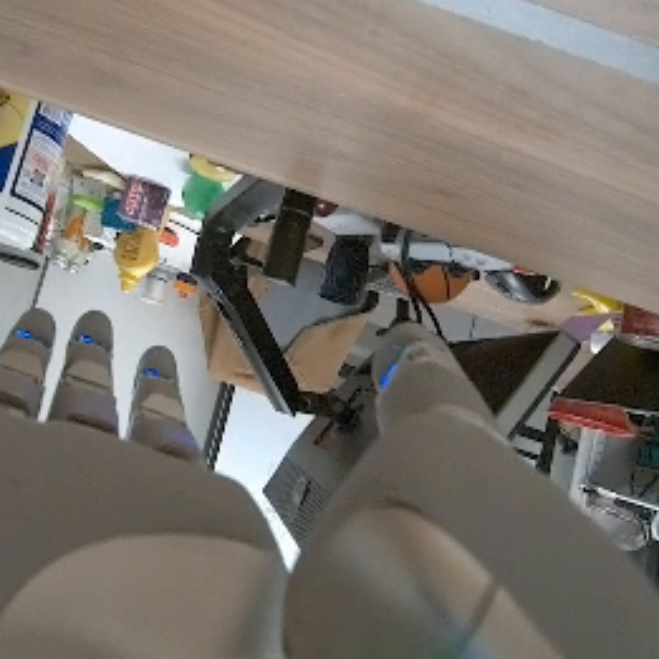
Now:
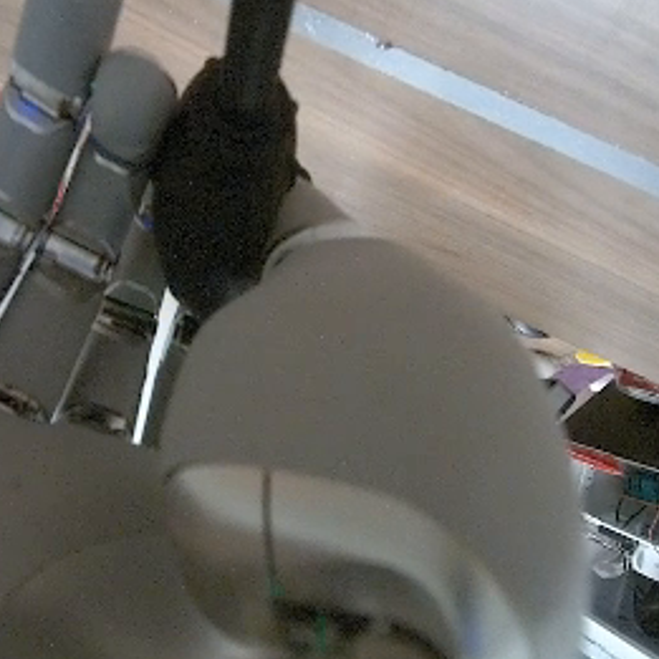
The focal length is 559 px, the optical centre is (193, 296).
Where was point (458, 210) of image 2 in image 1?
[450, 138]
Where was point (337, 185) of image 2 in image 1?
[327, 132]
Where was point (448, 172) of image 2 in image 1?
[438, 94]
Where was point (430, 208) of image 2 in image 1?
[422, 141]
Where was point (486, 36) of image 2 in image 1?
out of view
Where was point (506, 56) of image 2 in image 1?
out of view
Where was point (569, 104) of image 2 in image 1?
out of view
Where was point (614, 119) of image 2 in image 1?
out of view
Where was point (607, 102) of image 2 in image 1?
out of view
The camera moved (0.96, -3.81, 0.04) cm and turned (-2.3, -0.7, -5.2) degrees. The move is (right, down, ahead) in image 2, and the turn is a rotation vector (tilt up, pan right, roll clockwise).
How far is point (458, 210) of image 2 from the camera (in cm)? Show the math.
Same point in image 1: (450, 138)
Lens distortion: small, but non-square pixels can throw off triangulation
Depth ~ 31.7 cm
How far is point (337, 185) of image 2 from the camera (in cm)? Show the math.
Same point in image 1: (327, 132)
Lens distortion: small, but non-square pixels can throw off triangulation
Depth ~ 35.8 cm
